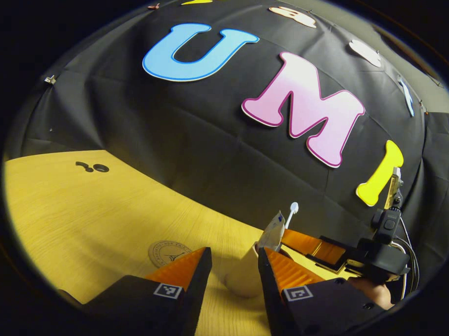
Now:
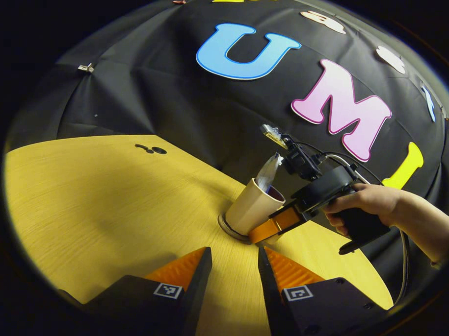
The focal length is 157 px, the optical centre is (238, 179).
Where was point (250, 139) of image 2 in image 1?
[198, 150]
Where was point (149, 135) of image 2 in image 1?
[94, 150]
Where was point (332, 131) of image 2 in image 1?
[294, 134]
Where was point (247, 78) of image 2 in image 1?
[191, 79]
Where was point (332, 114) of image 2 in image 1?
[293, 114]
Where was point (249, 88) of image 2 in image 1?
[194, 91]
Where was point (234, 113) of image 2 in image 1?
[177, 121]
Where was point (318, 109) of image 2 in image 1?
[276, 109]
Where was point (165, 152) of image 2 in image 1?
[108, 169]
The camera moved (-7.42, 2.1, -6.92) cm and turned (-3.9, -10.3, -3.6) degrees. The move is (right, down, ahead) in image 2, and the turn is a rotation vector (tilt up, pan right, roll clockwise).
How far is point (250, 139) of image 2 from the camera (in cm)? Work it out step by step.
Match in image 1: (198, 150)
Lens distortion: too large to triangulate
Estimated depth ~ 51.3 cm
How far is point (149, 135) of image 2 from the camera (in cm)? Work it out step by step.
Match in image 1: (94, 150)
Lens distortion: too large to triangulate
Estimated depth ~ 55.0 cm
